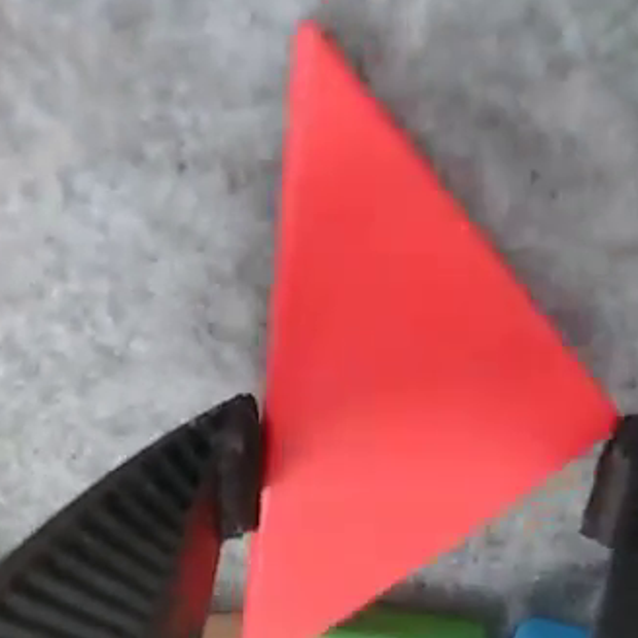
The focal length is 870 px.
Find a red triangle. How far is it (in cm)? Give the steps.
Position in the image: (426, 399)
Edge pixels: (268, 351), (592, 380)
Size in the image = sqrt((592 - 268)**2 + (380 - 351)**2) = 325 px
True size ~ 4.4 cm
Depth = focal length * true size / size in the image = 870 * 4.4 / 325 = 11.8 cm
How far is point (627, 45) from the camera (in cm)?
10.4
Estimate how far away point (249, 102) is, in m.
0.11
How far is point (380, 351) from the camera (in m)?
0.11
